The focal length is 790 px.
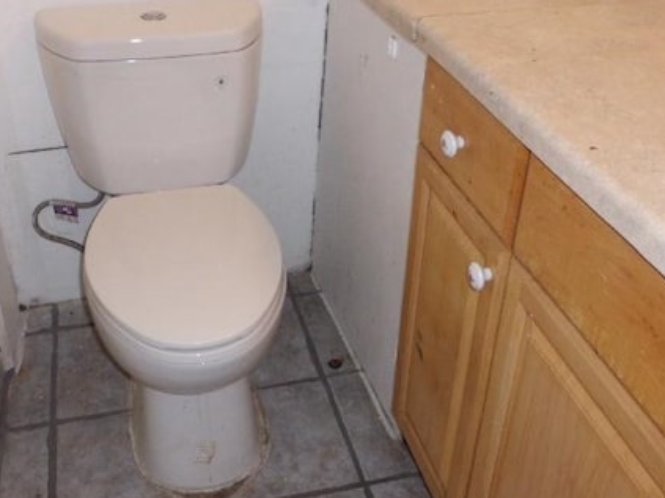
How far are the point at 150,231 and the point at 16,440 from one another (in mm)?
541

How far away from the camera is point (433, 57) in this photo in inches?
44.8

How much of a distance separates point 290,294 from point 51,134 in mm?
700

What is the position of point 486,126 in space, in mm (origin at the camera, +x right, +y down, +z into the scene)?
(196, -157, 1023)

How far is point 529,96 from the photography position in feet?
3.07

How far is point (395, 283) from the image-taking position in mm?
1451

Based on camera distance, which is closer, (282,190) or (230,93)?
(230,93)

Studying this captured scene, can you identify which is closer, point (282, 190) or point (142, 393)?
point (142, 393)

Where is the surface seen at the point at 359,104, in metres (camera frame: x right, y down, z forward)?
(0.05, -0.28, 1.53)

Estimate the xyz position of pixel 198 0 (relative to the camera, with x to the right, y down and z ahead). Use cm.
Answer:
(-26, -49, 155)

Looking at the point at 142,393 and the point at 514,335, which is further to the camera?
the point at 142,393

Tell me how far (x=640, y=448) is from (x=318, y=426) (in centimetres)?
94

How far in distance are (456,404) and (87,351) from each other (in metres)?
0.95

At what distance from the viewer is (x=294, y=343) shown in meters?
1.87

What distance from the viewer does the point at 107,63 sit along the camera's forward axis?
141 centimetres

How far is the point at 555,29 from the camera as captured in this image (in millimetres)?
1124

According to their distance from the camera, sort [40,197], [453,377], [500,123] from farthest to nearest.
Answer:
[40,197] > [453,377] > [500,123]

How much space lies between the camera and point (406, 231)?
1.36m

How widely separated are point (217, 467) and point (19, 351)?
23.0 inches

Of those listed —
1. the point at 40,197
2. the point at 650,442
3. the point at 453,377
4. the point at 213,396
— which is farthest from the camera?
the point at 40,197

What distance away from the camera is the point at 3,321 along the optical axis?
1663 mm

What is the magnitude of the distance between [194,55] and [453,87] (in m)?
0.55

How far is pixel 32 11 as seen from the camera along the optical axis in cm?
151
